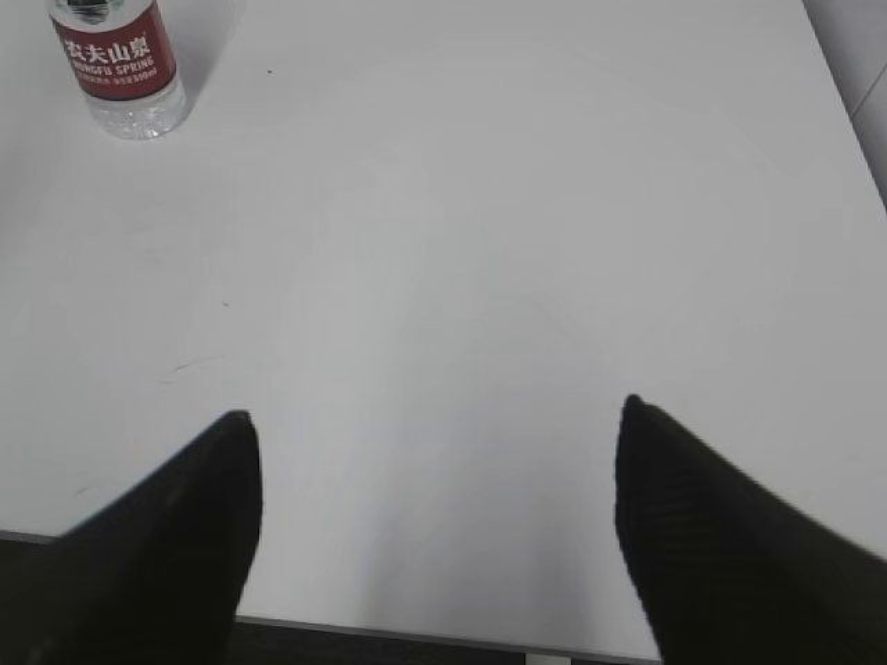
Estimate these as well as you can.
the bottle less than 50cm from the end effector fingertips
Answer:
Yep
